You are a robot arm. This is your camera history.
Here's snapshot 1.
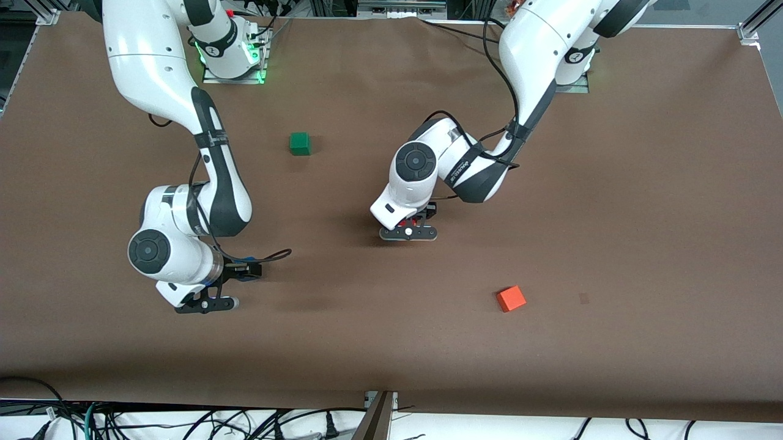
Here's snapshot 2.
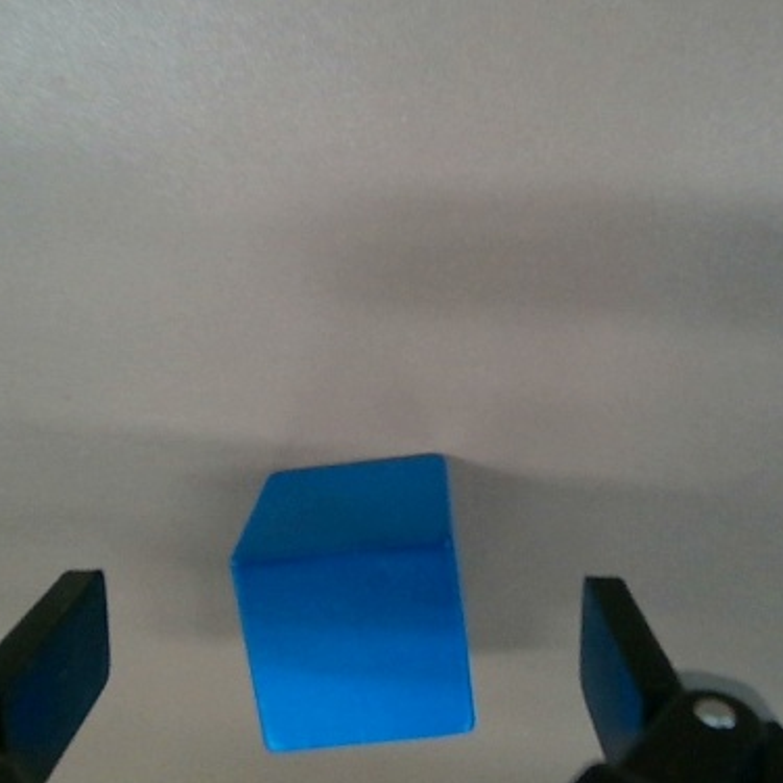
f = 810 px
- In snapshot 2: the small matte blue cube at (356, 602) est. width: 4.9 centimetres
